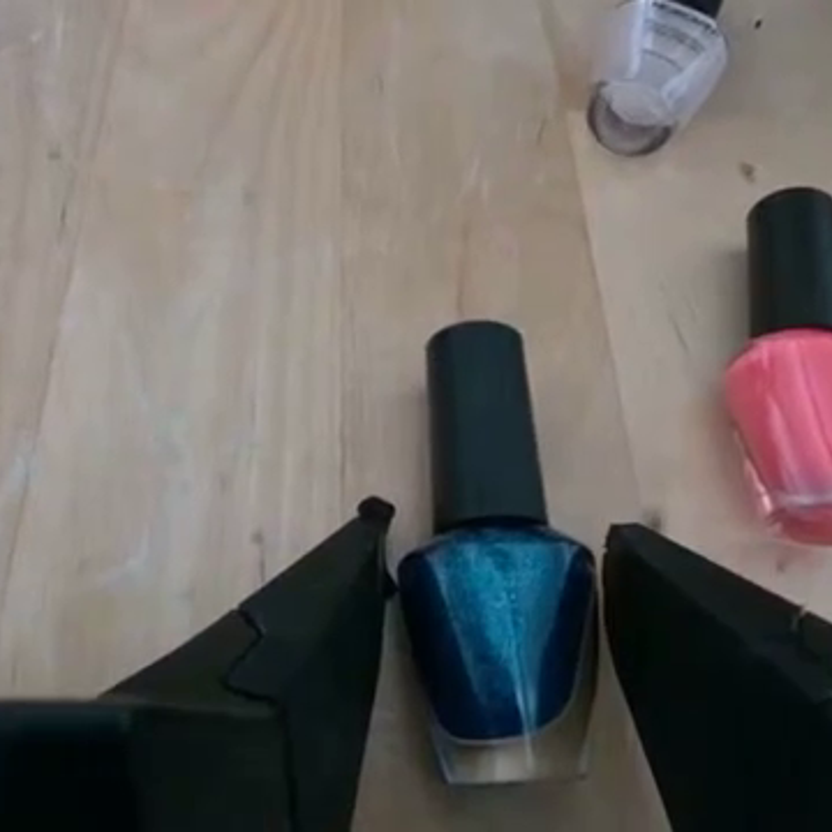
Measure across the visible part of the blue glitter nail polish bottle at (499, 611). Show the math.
Actual span: about 6.4 cm
Endpoints: (473, 321), (515, 779)
Span in pixels = sqrt((515 - 473)^2 + (779 - 321)^2) = 460 px
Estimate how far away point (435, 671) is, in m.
0.094
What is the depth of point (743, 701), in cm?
6.8
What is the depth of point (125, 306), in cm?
12.8
